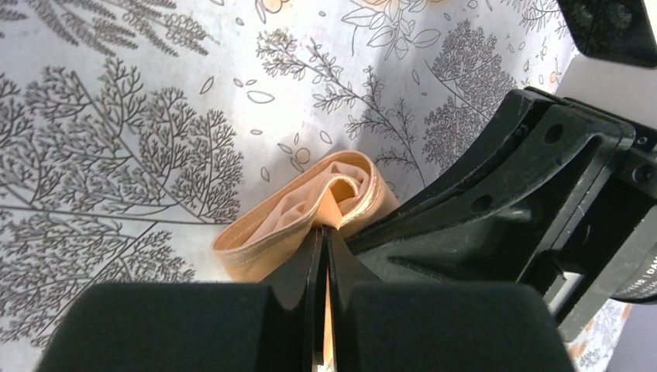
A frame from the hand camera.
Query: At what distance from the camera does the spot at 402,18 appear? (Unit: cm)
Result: 16.2 cm
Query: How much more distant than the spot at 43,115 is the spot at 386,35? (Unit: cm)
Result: 6.0 cm
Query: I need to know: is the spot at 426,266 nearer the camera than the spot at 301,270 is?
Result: no
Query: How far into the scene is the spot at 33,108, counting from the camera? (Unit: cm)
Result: 9.7 cm
